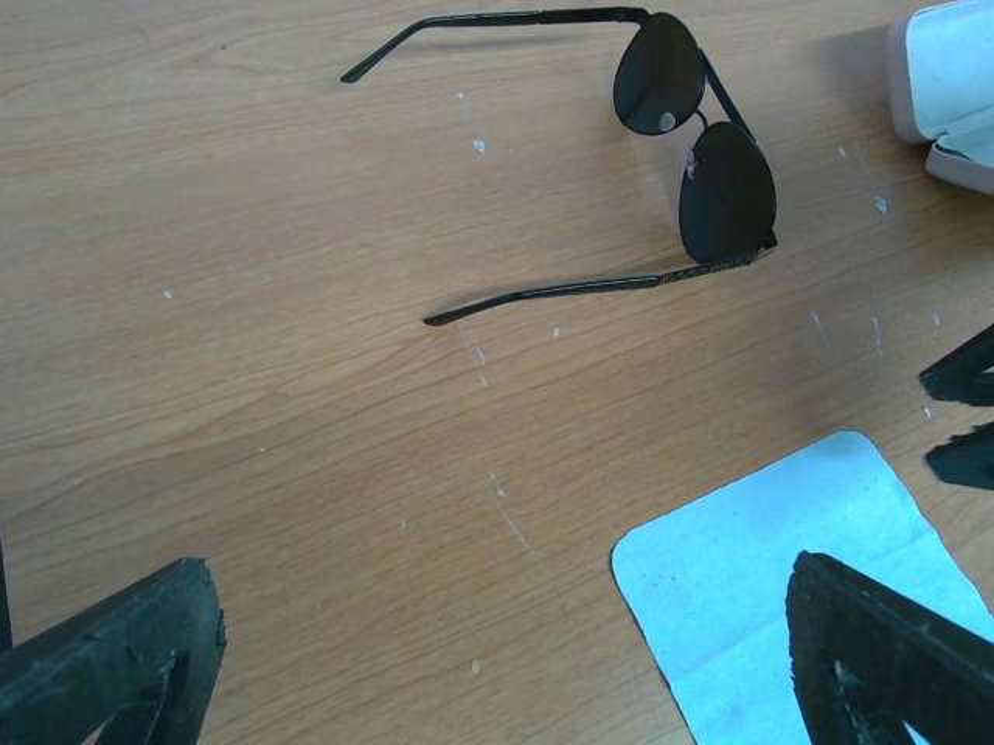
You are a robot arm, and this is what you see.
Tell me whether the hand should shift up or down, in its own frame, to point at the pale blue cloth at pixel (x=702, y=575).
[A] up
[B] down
B
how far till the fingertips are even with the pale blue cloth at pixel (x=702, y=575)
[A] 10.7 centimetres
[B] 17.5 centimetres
A
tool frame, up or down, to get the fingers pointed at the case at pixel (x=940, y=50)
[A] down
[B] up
B
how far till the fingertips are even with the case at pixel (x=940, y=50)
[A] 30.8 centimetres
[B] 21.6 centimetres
A
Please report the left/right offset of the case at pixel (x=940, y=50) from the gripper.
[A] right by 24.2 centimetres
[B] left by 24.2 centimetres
A
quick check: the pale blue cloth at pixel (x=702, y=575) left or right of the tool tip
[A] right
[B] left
A
